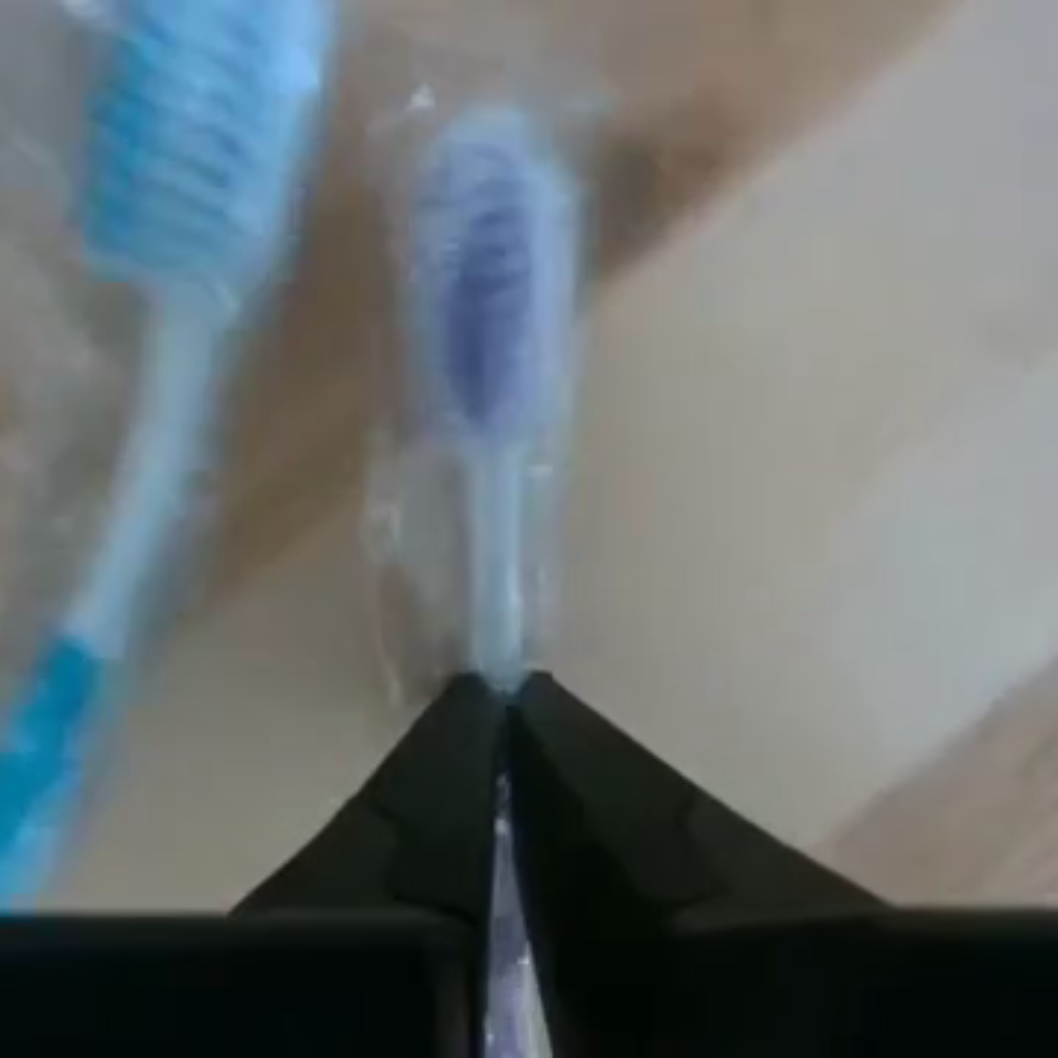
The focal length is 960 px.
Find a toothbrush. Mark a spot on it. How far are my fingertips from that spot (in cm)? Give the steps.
Where the fingertips would meet: pixel (505, 704), depth: about 11.0 cm
Toothbrush: pixel (492, 204), depth: about 9.3 cm
Ahead = object depth - fingertip depth = 9.3 - 11.0 = -1.7 cm
Right of the fingertips: about -0.3 cm
Down from the fingertips: about -5.2 cm
Total distance = sqrt(ahead^2 + right^2 + down^2) = sqrt((-1.7)^2 + (-0.3)^2 + (-5.2)^2) = 5.5 cm
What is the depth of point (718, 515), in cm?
11.2
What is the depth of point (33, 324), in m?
0.086
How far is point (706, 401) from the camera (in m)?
0.106
